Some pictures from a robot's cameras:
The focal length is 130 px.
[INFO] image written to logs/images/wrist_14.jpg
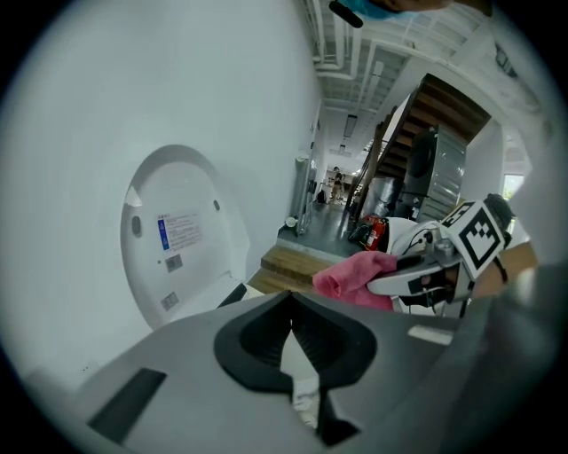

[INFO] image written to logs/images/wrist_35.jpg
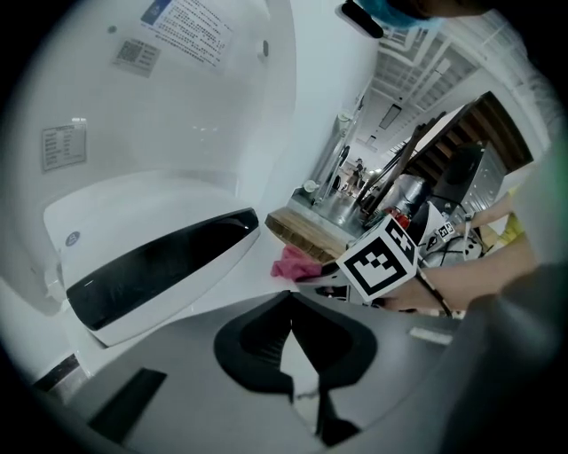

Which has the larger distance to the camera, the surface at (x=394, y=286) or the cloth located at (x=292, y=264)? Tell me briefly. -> That's the cloth located at (x=292, y=264).
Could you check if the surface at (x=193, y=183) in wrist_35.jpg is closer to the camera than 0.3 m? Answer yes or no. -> yes
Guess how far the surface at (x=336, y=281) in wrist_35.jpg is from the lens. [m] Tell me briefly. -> 0.18 m or so.
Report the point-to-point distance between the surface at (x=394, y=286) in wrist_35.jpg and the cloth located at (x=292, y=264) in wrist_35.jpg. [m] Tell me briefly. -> About 0.17 m apart.
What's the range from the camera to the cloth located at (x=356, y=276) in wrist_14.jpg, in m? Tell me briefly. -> Roughly 0.16 m.
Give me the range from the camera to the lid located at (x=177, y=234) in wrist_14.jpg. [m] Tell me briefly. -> 0.32 m.
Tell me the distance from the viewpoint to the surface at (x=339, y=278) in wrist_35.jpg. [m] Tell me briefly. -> About 0.18 m.
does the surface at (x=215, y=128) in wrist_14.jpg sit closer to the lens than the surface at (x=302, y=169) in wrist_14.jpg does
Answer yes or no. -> yes
